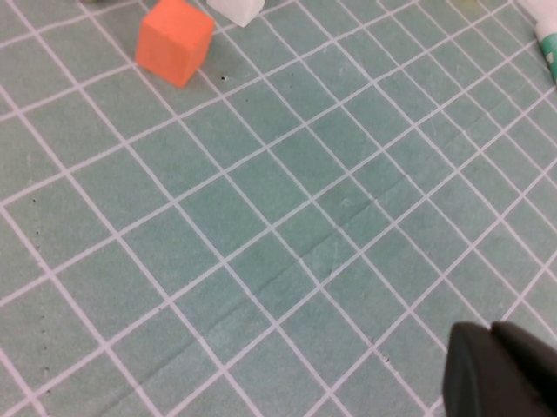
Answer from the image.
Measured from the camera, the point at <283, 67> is 0.397 metres away.
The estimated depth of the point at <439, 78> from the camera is 0.436 metres.
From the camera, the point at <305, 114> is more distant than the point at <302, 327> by 0.080 metres.
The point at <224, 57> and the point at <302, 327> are 0.204 metres apart.
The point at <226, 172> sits 0.342 metres from the camera.
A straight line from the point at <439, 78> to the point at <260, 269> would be 0.237 metres long.
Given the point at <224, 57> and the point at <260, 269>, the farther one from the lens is the point at <224, 57>.
